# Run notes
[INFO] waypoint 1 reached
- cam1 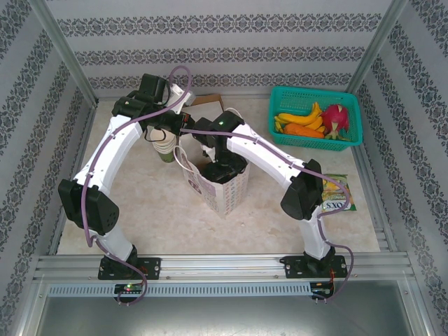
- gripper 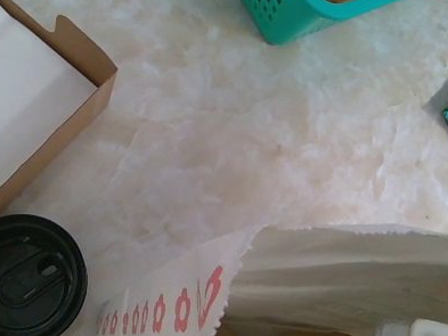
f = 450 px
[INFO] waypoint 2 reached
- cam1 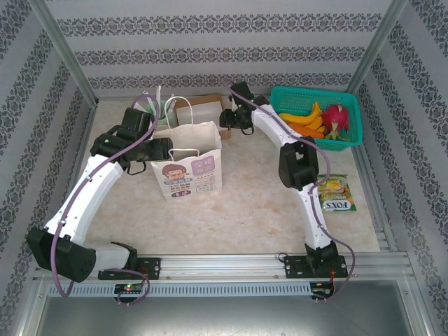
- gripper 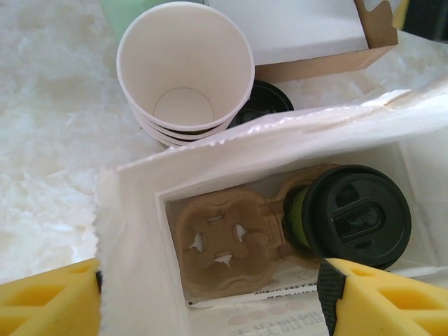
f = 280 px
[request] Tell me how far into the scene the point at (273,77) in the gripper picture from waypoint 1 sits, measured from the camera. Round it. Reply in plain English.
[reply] 18 inches.
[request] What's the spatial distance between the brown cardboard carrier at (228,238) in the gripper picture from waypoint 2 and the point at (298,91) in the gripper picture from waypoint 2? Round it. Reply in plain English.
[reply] approx 8 inches
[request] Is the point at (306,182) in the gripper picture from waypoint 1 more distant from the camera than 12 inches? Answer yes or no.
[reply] yes
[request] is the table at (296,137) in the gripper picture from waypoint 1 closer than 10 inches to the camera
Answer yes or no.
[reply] no
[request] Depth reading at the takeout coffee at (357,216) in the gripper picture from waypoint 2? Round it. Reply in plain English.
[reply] 9 inches, roughly.
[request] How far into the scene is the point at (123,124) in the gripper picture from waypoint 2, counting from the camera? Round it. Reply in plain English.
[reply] The depth is 13 inches.
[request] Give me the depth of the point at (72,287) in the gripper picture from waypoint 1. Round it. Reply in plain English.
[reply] I'd estimate 12 inches.
